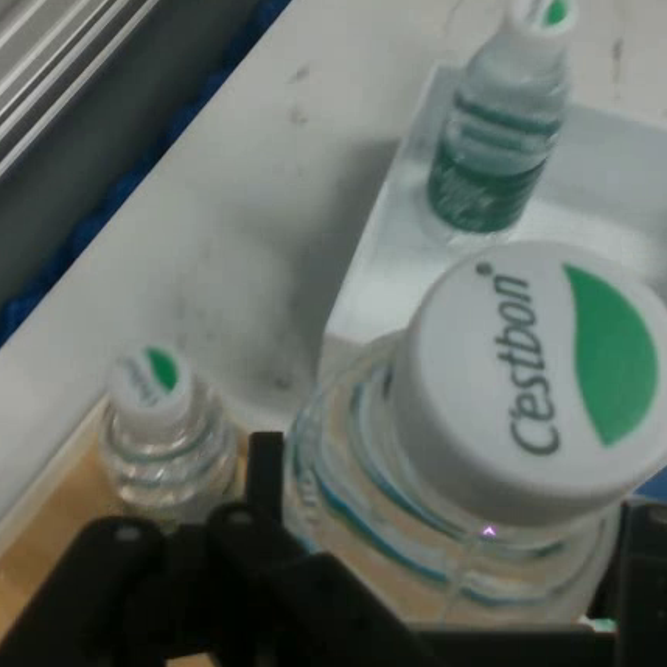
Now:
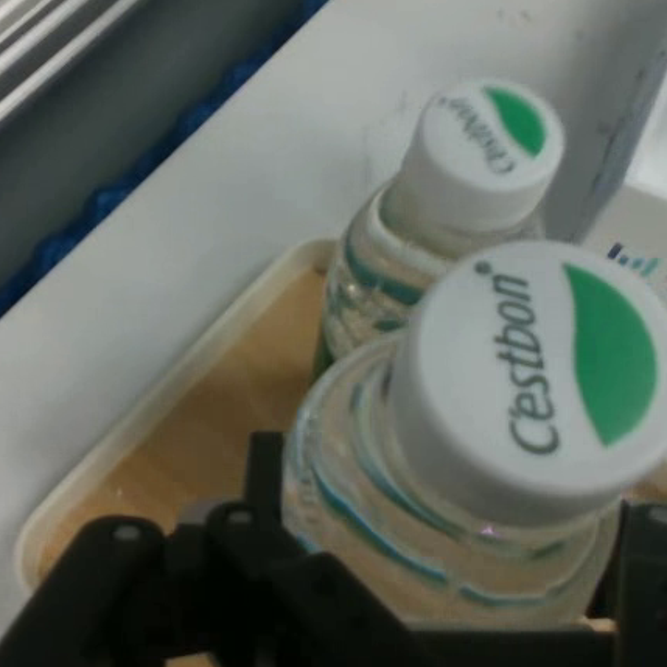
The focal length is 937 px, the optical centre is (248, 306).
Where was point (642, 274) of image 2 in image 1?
hidden
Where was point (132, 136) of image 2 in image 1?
[34, 253]
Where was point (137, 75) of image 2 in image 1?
[30, 208]
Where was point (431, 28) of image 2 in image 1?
[228, 188]
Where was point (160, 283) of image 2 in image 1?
[29, 413]
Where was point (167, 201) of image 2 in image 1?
[32, 347]
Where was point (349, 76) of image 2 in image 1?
[166, 233]
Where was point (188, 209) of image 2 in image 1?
[48, 352]
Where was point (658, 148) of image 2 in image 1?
[392, 271]
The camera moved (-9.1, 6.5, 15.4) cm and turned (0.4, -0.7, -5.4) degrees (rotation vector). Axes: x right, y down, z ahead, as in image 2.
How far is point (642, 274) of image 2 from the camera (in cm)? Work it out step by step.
Same point in image 1: hidden, so can't triangulate
Depth ≈ 37.3 cm
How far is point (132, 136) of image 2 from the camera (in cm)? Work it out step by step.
Same point in image 1: (34, 253)
Lens distortion: small
With the camera's turn undone = (34, 253) rotated by (-0.4, 0.7, 5.4) degrees = (52, 240)
Disparity in y = 240 - 136 = 104 px
Pixels from centre = 240 - 306 = -66 px
Depth = (focal length × move down - pixels from centre × move ahead) / disparity = (937 × 6.5 - (-66) × 15.4) / 104 = (6090.5 - (-1016.4)) / 104 = 7106.9 / 104 = 68.3 cm
